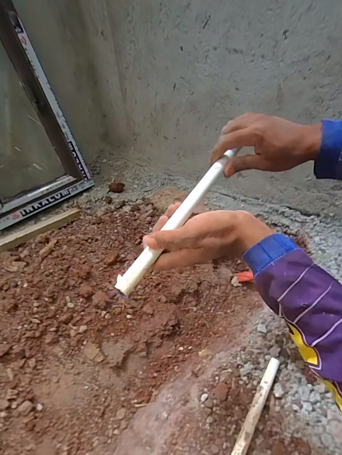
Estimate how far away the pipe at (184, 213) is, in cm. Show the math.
Edges: (233, 149), (118, 291)
Actual size ≈ 25.8 cm
Apparent size = √((233 - 118)² + (291 - 149)²) = 183 px
Focal length ≈ 250 px
Distance from the camera = focal length × actual size / apparent size = 250 × 25.8 / 183 = 35.2 cm
